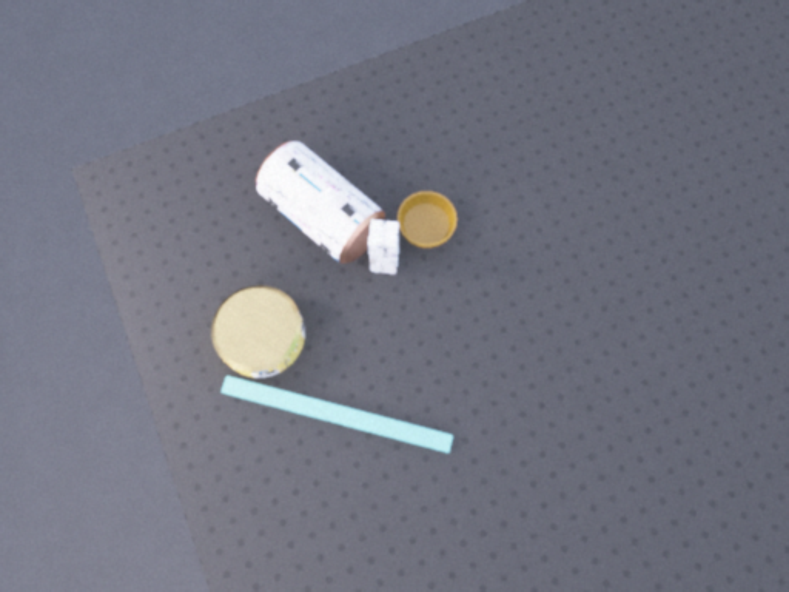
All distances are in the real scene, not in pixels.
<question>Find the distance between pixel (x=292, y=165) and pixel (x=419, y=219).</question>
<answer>Approximately 143 mm.</answer>
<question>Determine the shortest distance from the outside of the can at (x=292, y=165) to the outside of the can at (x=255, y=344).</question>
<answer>Approximately 59 mm.</answer>
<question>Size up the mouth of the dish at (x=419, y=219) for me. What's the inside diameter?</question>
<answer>Approximately 57 mm.</answer>
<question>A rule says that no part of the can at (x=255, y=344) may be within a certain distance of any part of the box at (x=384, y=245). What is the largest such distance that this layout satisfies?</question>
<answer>Approximately 85 mm.</answer>
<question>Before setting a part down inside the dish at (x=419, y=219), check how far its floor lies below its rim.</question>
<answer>Approximately 14 mm.</answer>
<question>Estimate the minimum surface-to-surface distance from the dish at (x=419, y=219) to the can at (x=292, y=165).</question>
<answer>Approximately 15 mm.</answer>
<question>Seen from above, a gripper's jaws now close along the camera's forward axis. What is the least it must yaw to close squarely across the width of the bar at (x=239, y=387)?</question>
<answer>Approximately 15 deg.</answer>
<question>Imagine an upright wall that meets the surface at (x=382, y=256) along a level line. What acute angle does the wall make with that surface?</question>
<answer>Approximately 0 deg.</answer>
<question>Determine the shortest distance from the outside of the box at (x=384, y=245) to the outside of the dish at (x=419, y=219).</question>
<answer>Approximately 12 mm.</answer>
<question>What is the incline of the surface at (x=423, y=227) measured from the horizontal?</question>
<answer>Approximately 0 deg.</answer>
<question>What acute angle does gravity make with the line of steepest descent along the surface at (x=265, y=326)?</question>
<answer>Approximately 90 deg.</answer>
